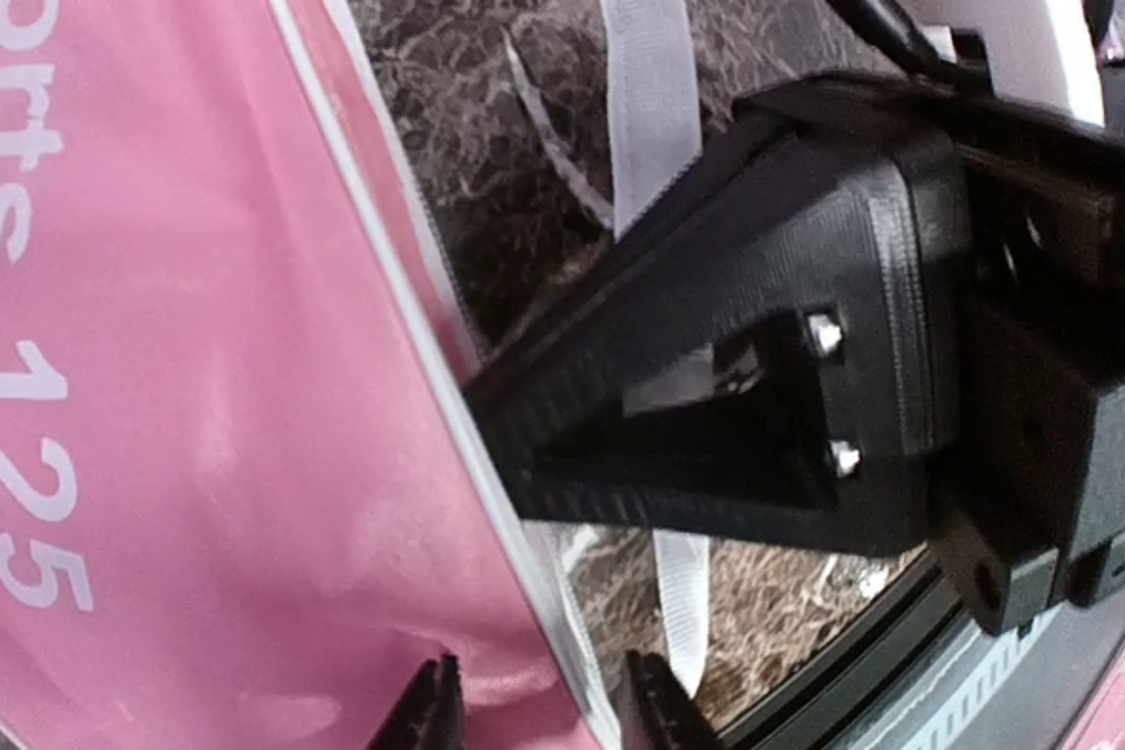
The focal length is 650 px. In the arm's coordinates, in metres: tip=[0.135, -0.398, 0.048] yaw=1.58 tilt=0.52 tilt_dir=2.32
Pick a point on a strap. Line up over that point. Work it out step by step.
Strap: at (651, 63)
Going straight down, the gripper lands at: (525, 659)
Error right in the image ~ 0.042 m
Error up in the image ~ 0.109 m
Image right, in the arm's axes = (cos(yaw), sin(yaw)) = (cos(1.58), sin(1.58)) = (-0.009, 1.000)
Image up, in the arm's axes = (-sin(yaw), cos(yaw)) = (-1.000, -0.009)
Move = error right * image right + error up * image up = 0.042 * (-0.009, 1.000) + 0.109 * (-1.000, -0.009) = (-0.109, 0.041) m
Goal = tip + move = (0.135, -0.398) + (-0.109, 0.041) = (0.026, -0.357) m
Length of the move = sqrt((-0.109)**2 + 0.041**2) = 0.116 m
Lined up before the move (within 0.02 m)? 0.116 >= 0.02, so no
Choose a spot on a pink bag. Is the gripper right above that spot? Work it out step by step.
Pink bag: at (225, 507)
Going straight down, the gripper lands at: (525, 659)
Error right in the image ~ -0.045 m
Error up in the image ~ 0.029 m
Image right, in the arm's axes = (cos(yaw), sin(yaw)) = (cos(1.58), sin(1.58)) = (-0.009, 1.000)
Image up, in the arm's axes = (-sin(yaw), cos(yaw)) = (-1.000, -0.009)
Move = error right * image right + error up * image up = -0.045 * (-0.009, 1.000) + 0.029 * (-1.000, -0.009) = (-0.029, -0.045) m
Goal = tip + move = (0.135, -0.398) + (-0.029, -0.045) = (0.106, -0.443) m
Length of the move = sqrt((-0.029)**2 + (-0.045)**2) = 0.054 m
Lined up (within 0.02 m)? 0.054 >= 0.02, so no
